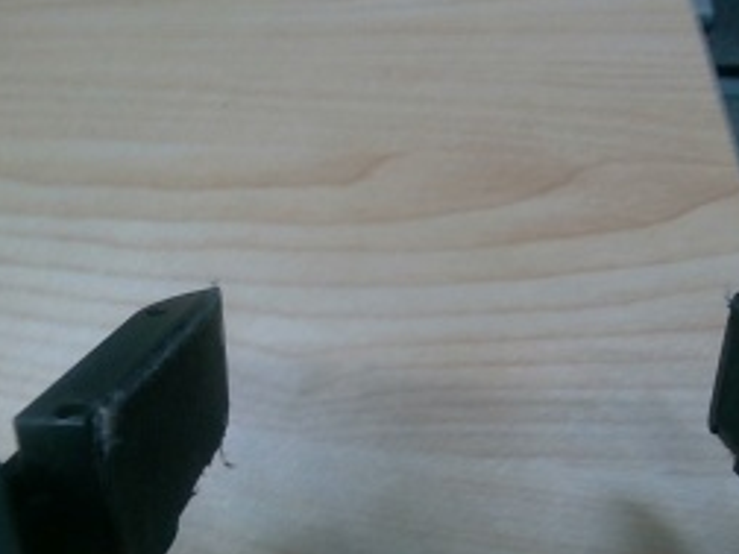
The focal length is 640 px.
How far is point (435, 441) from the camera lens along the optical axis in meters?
0.13

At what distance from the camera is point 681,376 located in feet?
0.43

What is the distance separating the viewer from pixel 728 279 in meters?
0.15

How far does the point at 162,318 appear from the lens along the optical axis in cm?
8.7

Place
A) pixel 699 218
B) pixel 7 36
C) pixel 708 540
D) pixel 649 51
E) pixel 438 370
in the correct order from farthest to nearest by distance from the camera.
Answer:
pixel 7 36 → pixel 649 51 → pixel 699 218 → pixel 438 370 → pixel 708 540

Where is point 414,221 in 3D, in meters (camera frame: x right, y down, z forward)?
(0.012, -0.014, 0.163)

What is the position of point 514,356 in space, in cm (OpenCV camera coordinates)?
(3.2, 1.7, 13.7)

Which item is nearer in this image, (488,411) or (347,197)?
(488,411)

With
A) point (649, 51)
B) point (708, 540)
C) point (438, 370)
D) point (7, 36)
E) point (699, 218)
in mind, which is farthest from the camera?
point (7, 36)

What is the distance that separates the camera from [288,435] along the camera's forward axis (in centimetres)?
12.9

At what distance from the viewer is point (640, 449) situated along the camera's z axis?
12.1 cm

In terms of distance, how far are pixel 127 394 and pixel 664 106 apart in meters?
0.18

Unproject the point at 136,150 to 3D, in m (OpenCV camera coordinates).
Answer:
(-0.067, -0.036, 0.189)

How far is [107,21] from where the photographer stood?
0.24 metres

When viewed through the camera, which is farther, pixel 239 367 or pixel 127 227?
pixel 127 227

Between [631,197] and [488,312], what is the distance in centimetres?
5.5

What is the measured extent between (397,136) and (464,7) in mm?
75

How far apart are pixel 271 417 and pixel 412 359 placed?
3.2cm

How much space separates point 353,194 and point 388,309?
3.9 cm

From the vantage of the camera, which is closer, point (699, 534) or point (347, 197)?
point (699, 534)

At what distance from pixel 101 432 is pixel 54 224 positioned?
125mm

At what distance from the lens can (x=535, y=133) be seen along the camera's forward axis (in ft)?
0.60

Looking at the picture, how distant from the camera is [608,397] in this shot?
12.9 cm
